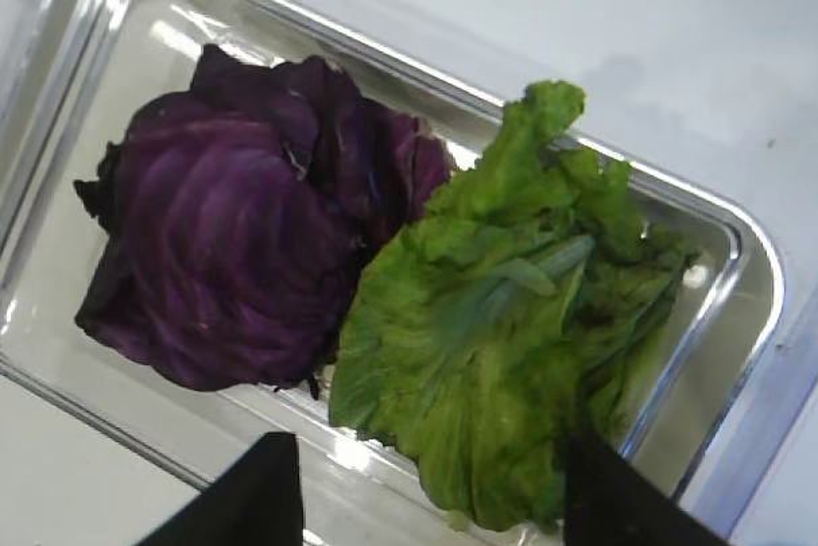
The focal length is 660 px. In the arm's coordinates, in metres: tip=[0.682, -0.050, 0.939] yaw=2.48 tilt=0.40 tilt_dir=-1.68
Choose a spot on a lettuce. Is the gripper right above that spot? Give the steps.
Lettuce: at (506, 332)
Where the gripper would land: (488, 405)
Offset right in the picture ~ 0.004 m
Offset up in the picture ~ 0.022 m
Picture right, in the arm's axes = (cos(yaw), sin(yaw)) = (cos(2.48), sin(2.48)) = (-0.789, 0.614)
Picture up, in the arm's axes = (-sin(yaw), cos(yaw)) = (-0.614, -0.789)
Move = offset right * picture right + offset up * picture up = 0.004 * (-0.789, 0.614) + 0.022 * (-0.614, -0.789) = (-0.017, -0.015) m
Target = tip + move = (0.682, -0.050) + (-0.017, -0.015) = (0.665, -0.065) m
Length of the move = sqrt((-0.017)**2 + (-0.015)**2) = 0.023 m
Lined up (within 0.02 m)? 0.023 >= 0.02, so no
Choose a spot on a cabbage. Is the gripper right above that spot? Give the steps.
Cabbage: at (223, 223)
Where the gripper would land: (488, 405)
Offset right in the picture ~ -0.077 m
Offset up in the picture ~ 0.054 m
Picture right, in the arm's axes = (cos(yaw), sin(yaw)) = (cos(2.48), sin(2.48)) = (-0.789, 0.614)
Picture up, in the arm's axes = (-sin(yaw), cos(yaw)) = (-0.614, -0.789)
Move = offset right * picture right + offset up * picture up = -0.077 * (-0.789, 0.614) + 0.054 * (-0.614, -0.789) = (0.028, -0.090) m
Target = tip + move = (0.682, -0.050) + (0.028, -0.090) = (0.710, -0.140) m
Length of the move = sqrt(0.028**2 + (-0.090)**2) = 0.094 m
Lined up (within 0.02 m)? 0.094 >= 0.02, so no
